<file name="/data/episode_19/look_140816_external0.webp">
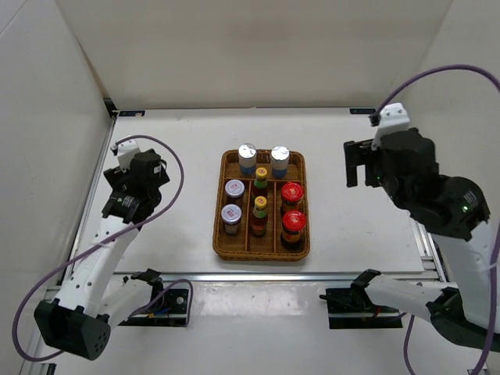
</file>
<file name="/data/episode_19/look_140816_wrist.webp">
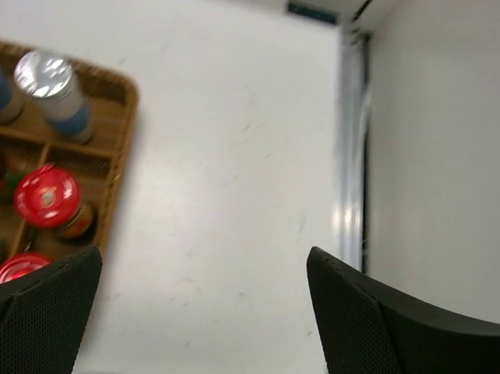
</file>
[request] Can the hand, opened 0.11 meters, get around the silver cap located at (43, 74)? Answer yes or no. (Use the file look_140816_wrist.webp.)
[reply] Yes
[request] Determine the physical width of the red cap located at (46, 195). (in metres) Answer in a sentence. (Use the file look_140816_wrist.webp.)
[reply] A gripper closing on the red cap located at (46, 195) needs an opening of about 0.065 meters.
